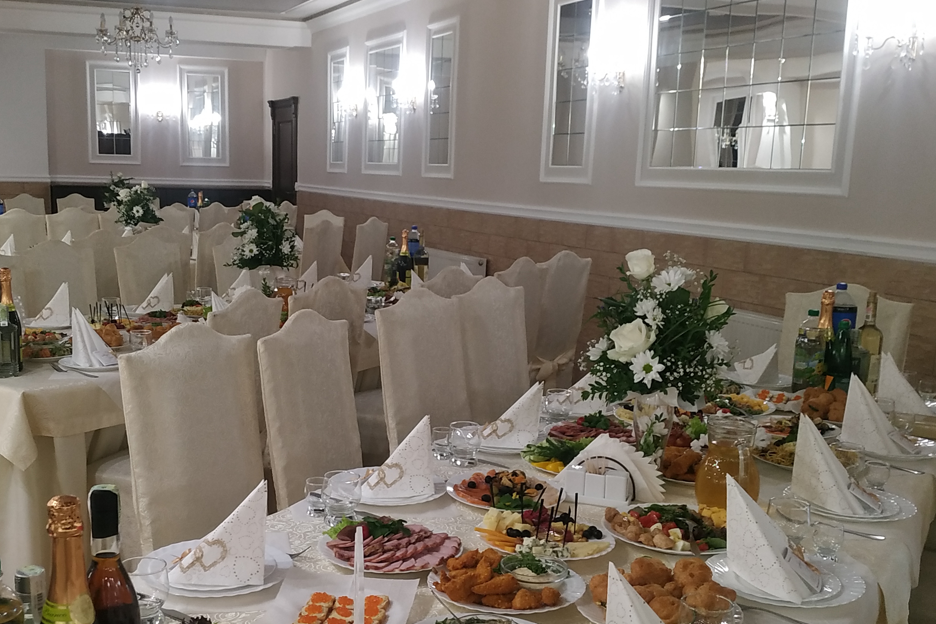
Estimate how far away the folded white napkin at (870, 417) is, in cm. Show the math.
Edges: (850, 377), (913, 453)
True size ≈ 24.0 cm
Apparent size = sqrt((913 - 850)^2 + (453 - 377)^2) = 99 px
Focal length ≈ 1030 px
Depth = focal length * true size / apparent size = 1030 * 24.0 / 99 = 249.7 cm
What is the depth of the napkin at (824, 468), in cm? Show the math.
Edges: (801, 414), (873, 508)
True size ≈ 22.7 cm
Apparent size = sqrt((873 - 801)^2 + (508 - 414)^2) = 118 px
Depth = focal length * true size / apparent size = 1030 * 22.7 / 118 = 198.1 cm
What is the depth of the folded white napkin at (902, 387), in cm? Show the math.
Edges: (882, 353), (925, 414)
True size ≈ 20.9 cm
Apparent size = sqrt((925 - 882)^2 + (414 - 353)^2) = 75 px
Depth = focal length * true size / apparent size = 1030 * 20.9 / 75 = 287.0 cm
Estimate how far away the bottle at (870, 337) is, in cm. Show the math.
Edges: (873, 291), (873, 395)
True size ≈ 32.4 cm
Apparent size = 395 - 291 = 104 px
Depth = focal length * true size / apparent size = 1030 * 32.4 / 104 = 320.9 cm
